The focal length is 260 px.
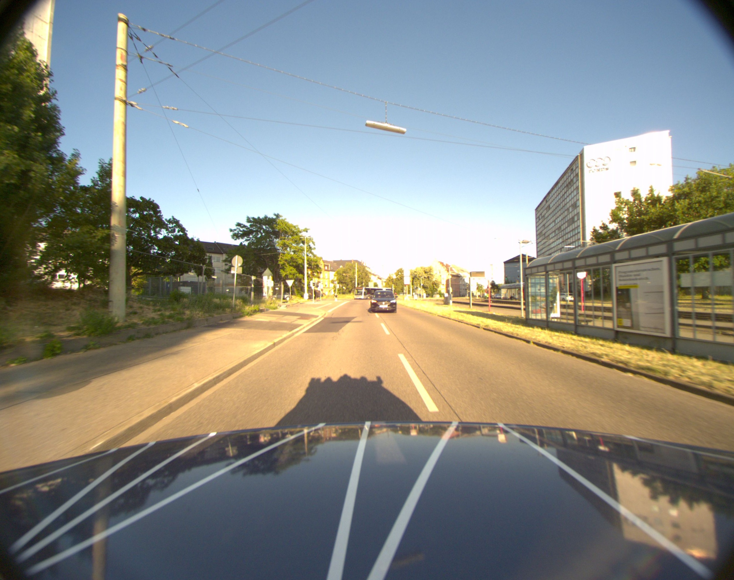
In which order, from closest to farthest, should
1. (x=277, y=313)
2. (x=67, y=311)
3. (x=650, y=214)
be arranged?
1. (x=67, y=311)
2. (x=277, y=313)
3. (x=650, y=214)

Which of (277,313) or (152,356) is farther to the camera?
(277,313)

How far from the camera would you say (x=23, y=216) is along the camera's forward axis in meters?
6.50

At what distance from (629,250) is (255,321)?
13.8 metres

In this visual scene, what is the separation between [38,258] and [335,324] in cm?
979

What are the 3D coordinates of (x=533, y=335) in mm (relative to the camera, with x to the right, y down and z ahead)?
(5594, 1442, 8736)

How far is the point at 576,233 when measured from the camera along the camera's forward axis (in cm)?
5857

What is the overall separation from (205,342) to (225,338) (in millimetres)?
587

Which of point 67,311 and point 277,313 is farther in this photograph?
point 277,313

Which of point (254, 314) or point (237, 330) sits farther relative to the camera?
point (254, 314)

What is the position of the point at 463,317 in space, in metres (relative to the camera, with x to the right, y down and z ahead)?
(5.53, 1.45, 14.97)

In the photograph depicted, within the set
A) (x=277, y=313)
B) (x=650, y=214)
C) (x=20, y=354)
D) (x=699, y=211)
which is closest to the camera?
(x=20, y=354)

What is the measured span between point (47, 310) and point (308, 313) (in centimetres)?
1144

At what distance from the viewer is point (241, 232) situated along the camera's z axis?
2190 inches

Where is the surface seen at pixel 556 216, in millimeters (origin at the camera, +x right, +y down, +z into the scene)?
(52079, -21087, 71446)

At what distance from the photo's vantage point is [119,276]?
25.0 feet

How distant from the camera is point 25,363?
193 inches

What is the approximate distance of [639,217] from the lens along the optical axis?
1317 inches

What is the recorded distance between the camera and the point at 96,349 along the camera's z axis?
6.14 meters

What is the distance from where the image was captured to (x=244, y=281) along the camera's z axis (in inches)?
2368

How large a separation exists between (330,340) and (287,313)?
8.47 meters

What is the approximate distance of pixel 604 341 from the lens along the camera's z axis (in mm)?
7624

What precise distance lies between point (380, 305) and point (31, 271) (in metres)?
15.5
